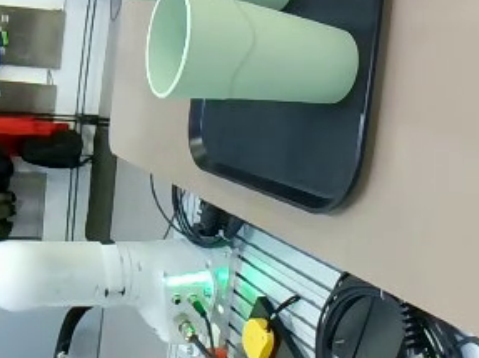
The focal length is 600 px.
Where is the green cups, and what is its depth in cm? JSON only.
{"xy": [256, 49], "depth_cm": 43.5}
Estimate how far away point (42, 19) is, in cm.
408.3
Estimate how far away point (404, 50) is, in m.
0.44
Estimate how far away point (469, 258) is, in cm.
38.0
